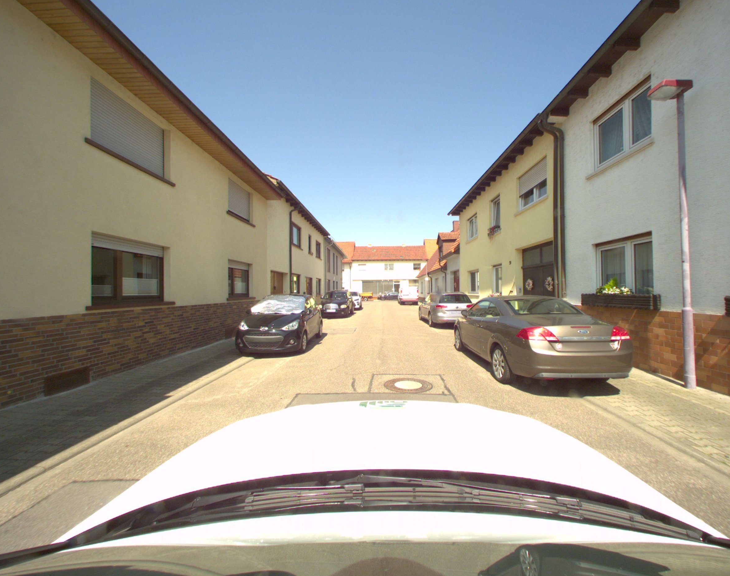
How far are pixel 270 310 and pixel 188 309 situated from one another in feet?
6.54

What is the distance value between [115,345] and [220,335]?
11.9 ft

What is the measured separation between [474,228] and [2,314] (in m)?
15.9

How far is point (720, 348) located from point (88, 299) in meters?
9.78

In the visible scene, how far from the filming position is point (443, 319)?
37.8 feet

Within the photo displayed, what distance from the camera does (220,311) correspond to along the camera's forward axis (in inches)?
368

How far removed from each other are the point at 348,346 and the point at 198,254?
4.74m

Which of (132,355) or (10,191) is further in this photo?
(132,355)

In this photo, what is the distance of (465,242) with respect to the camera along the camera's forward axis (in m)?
16.9

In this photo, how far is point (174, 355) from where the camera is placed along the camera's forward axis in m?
7.32

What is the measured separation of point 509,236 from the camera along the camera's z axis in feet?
35.9

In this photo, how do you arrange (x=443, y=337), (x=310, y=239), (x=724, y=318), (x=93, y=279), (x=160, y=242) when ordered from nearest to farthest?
1. (x=724, y=318)
2. (x=93, y=279)
3. (x=160, y=242)
4. (x=443, y=337)
5. (x=310, y=239)

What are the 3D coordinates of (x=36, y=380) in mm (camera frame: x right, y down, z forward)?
(-4678, 1309, 4533)

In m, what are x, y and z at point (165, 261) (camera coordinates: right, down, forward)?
(-4.67, -0.61, 7.29)

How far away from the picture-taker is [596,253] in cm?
664

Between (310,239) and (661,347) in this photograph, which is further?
(310,239)

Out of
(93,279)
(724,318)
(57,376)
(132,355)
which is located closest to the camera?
(724,318)

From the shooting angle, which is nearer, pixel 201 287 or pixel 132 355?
pixel 132 355

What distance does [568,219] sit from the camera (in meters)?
7.44

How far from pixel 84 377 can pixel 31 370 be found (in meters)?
0.83

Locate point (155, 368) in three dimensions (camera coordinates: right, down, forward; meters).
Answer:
(-4.26, 1.63, 6.36)

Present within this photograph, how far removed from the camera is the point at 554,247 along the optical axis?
7.88 metres

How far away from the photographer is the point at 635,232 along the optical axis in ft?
17.7
